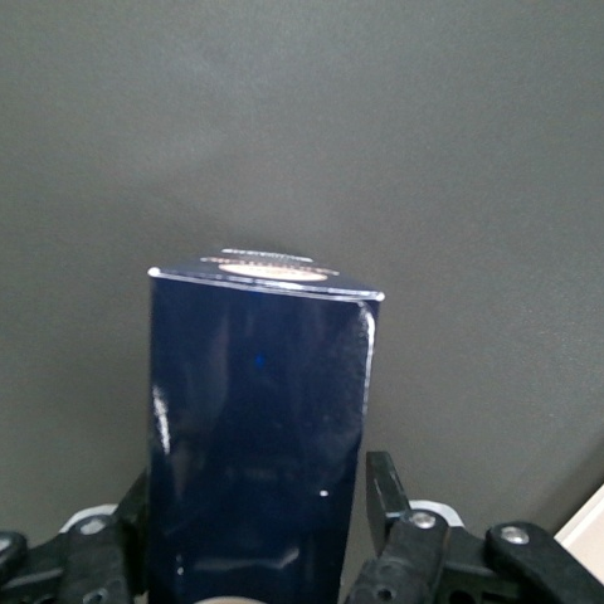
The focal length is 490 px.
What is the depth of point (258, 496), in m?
0.105
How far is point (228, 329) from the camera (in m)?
0.098
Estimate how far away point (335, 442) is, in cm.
10.5
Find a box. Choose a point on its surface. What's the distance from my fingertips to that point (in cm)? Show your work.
Where the fingertips would meet: pixel (266, 465), depth ≈ 16.3 cm
Box: pixel (264, 336), depth ≈ 9.9 cm
Forward = object depth − fingertip depth = 9.9 − 16.3 = -6.4 cm
Right of the fingertips ≈ 0.4 cm
Down from the fingertips ≈ -4.7 cm
Total distance = √(forward² + right² + down²) = √((-6.4)² + 0.4² + (-4.7)²) = 8.0 cm
